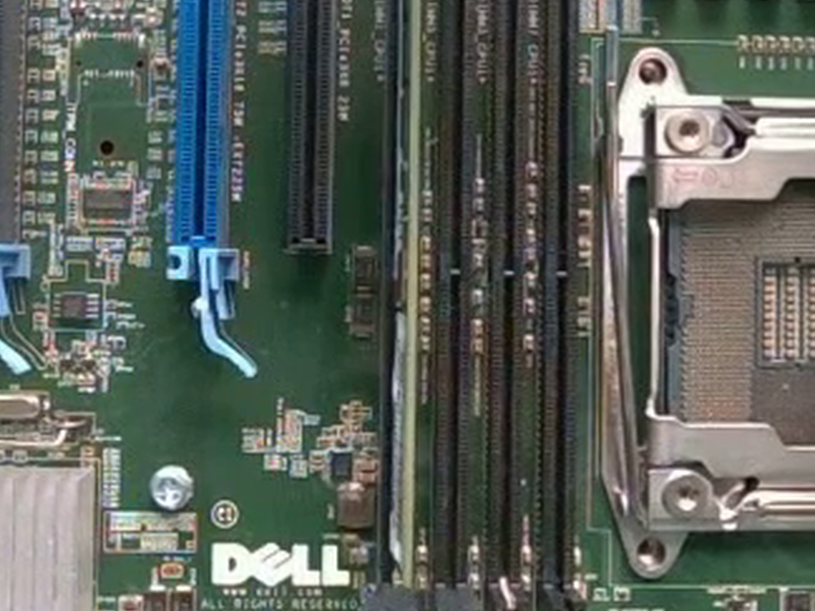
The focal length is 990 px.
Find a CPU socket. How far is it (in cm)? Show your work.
Position in the image: (798, 338)
Edge pixels: (804, 101), (804, 531)
Apparent span = 531 − 101 = 430 px
True span ≈ 8.4 cm
Depth = focal length × true span / apparent span = 990 × 8.4 / 430 = 19.3 cm
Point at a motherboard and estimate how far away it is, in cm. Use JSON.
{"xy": [257, 137], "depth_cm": 19.6}
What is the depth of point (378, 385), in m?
0.194
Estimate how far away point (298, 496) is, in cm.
19.3
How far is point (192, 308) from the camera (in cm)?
18.0
